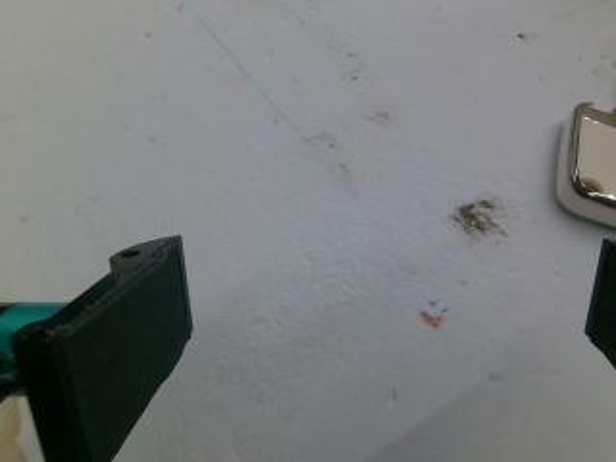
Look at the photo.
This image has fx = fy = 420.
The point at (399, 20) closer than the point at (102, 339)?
no
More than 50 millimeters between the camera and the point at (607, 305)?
yes
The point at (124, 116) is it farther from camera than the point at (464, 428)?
yes
